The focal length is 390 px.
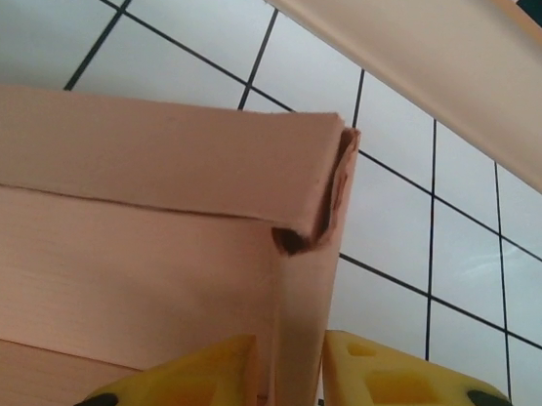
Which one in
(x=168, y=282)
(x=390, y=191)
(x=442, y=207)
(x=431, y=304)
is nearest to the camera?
(x=168, y=282)

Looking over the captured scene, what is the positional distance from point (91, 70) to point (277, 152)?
0.214 metres

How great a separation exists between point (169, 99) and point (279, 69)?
4.12 inches

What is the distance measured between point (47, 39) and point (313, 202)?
24.3 cm

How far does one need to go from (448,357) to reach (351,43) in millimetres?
299

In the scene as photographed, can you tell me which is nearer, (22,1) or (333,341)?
(333,341)

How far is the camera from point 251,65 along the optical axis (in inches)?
12.09

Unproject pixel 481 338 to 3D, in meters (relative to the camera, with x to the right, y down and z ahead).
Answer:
(0.184, 0.118, 0.326)

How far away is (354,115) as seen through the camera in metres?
0.346

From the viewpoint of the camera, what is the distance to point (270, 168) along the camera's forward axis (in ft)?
0.232

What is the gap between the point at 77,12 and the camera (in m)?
0.251

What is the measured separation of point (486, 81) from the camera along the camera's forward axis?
1.283 ft

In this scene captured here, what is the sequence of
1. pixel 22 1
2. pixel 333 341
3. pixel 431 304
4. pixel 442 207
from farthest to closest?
pixel 442 207
pixel 431 304
pixel 22 1
pixel 333 341

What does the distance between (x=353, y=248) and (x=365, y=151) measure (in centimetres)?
9.4

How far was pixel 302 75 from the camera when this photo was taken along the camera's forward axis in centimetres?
33.2

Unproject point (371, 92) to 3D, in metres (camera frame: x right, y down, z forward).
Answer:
(0.097, -0.107, 0.371)

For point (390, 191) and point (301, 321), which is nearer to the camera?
point (301, 321)

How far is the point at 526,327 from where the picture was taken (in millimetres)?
362

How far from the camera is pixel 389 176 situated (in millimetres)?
340

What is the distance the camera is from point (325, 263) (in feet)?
0.209

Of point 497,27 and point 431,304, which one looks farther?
point 497,27

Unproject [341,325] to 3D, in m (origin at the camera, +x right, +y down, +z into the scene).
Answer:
(0.049, 0.084, 0.262)
